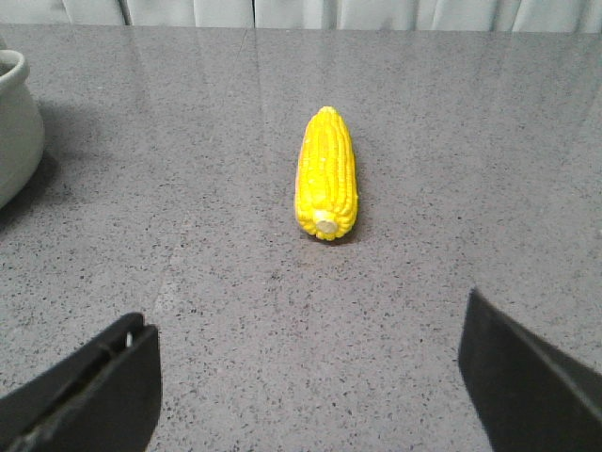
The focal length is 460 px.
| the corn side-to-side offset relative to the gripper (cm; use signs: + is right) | 1.7 |
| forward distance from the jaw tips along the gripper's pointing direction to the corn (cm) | 24.5 |
